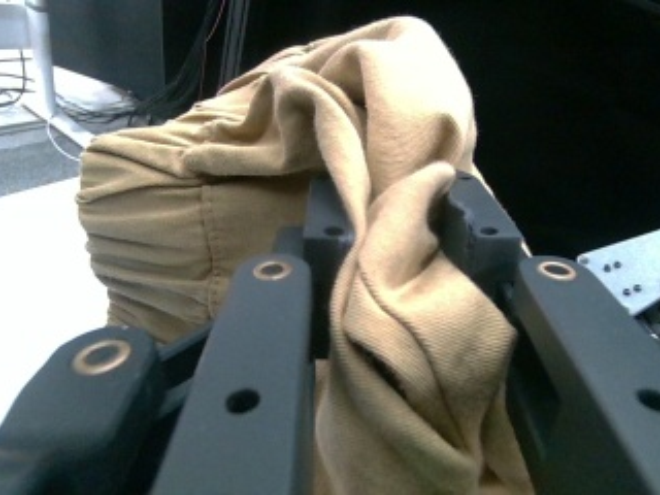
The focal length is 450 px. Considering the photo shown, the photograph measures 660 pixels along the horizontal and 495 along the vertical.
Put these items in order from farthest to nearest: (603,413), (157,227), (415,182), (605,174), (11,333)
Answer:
(605,174) > (11,333) > (157,227) > (415,182) > (603,413)

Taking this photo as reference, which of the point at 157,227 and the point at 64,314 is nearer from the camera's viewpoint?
the point at 157,227

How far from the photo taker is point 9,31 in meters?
1.65

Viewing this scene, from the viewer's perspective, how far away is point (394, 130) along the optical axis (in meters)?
0.10

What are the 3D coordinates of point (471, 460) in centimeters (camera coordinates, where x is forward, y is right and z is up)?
(8.1, 2.6, -3.9)

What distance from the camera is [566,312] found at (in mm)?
68

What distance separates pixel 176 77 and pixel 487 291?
1862 mm

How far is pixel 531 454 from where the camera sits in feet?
0.24

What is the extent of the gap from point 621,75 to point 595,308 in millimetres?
1135

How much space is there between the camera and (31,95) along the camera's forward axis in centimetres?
186.6

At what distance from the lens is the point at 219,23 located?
1.49m

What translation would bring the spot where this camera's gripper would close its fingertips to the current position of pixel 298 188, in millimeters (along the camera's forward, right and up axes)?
(23, -21, 12)

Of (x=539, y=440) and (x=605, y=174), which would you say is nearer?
(x=539, y=440)

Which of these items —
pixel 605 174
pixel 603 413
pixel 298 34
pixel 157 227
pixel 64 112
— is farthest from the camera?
pixel 64 112

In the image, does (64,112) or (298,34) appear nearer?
(298,34)

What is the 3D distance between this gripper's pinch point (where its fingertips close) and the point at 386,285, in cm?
2.6

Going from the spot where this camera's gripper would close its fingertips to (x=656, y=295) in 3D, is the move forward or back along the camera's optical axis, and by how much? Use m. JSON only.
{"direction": "forward", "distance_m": 0.163}

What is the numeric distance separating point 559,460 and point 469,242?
42 mm

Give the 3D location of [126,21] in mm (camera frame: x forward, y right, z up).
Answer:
(1715, -756, 845)

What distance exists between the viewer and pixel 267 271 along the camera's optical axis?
0.271 ft

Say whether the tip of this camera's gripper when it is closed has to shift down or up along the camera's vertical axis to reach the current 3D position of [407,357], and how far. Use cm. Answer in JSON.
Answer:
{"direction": "down", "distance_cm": 2.4}

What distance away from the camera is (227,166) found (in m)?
0.13

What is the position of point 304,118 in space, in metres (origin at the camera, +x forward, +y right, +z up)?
(0.112, -0.006, 0.032)

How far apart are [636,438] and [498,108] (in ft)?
3.94

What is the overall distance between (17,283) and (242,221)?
0.32m

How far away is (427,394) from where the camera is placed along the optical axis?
0.08 metres

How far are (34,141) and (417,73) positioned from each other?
2.03 m
